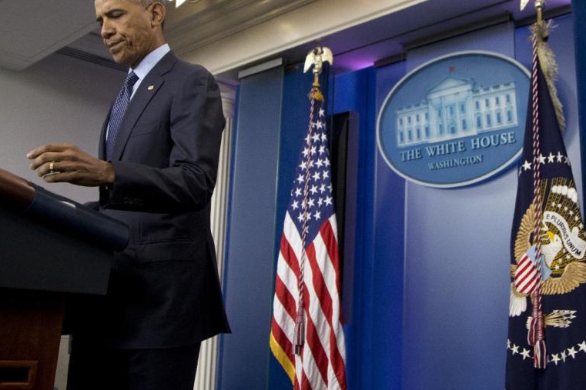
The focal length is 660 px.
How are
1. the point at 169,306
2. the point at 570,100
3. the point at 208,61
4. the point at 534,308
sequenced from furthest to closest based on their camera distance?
the point at 208,61, the point at 570,100, the point at 534,308, the point at 169,306

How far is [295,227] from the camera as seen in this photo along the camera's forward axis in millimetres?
3236

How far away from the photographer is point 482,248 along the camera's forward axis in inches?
115

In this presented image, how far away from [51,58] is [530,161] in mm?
3294

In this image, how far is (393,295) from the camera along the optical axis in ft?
10.9

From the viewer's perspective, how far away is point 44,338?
0.88 meters

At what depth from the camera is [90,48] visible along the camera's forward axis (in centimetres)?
440

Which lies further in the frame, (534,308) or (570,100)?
(570,100)

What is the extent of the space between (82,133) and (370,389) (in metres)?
2.61

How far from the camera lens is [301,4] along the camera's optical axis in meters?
3.49

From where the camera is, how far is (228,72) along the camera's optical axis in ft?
12.9

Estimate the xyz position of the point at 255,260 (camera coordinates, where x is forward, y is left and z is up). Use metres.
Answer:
(3.55, 0.20, -0.35)

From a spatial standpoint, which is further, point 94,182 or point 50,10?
point 50,10

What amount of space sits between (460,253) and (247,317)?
3.90 feet

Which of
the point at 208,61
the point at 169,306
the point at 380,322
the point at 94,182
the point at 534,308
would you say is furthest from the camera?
the point at 208,61

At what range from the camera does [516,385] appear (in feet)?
7.55

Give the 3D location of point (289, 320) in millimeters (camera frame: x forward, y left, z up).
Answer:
(3123, 19, -595)

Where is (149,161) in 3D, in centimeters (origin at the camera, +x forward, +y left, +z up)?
(130, 28, 7)

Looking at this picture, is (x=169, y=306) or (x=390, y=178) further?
(x=390, y=178)

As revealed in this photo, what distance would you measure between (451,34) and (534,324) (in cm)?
154

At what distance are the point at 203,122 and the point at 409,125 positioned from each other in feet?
7.03

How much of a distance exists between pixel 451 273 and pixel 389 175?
675mm

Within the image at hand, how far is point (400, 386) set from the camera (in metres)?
3.15
